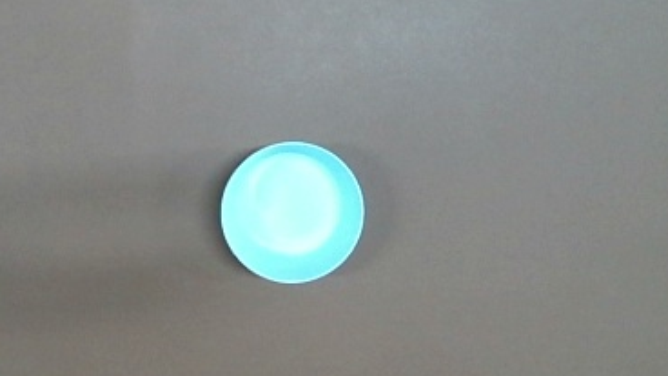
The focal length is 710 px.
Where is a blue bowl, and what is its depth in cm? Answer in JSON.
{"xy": [293, 213], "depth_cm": 61.0}
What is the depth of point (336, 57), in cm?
60.3
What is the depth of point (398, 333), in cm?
62.9
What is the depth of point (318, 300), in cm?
62.5
